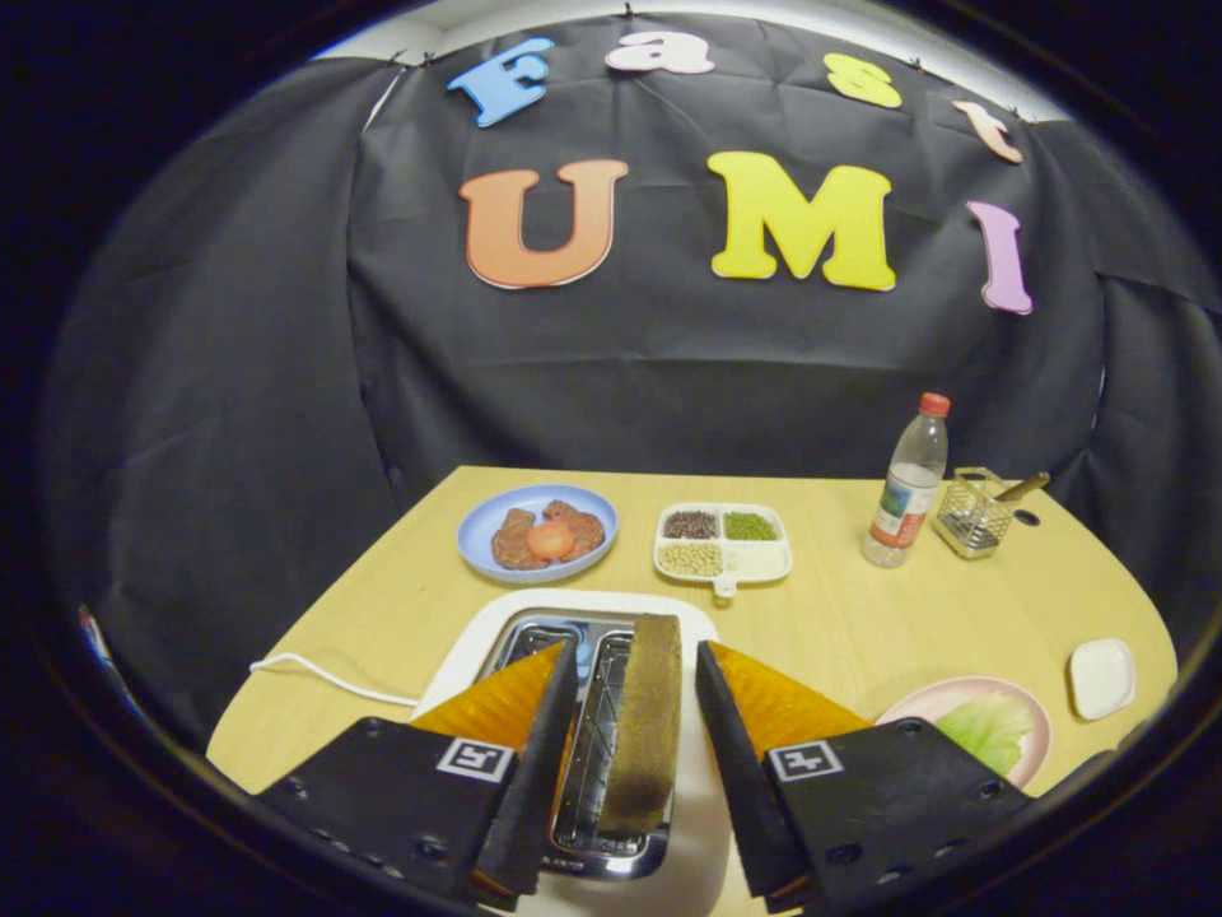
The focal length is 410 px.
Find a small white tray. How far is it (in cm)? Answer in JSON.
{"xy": [758, 562], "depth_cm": 44.8}
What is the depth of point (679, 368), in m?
0.709
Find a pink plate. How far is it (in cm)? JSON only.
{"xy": [932, 702], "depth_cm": 21.9}
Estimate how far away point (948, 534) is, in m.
0.461
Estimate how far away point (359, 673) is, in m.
0.254
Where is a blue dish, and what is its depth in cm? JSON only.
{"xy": [531, 498], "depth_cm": 57.0}
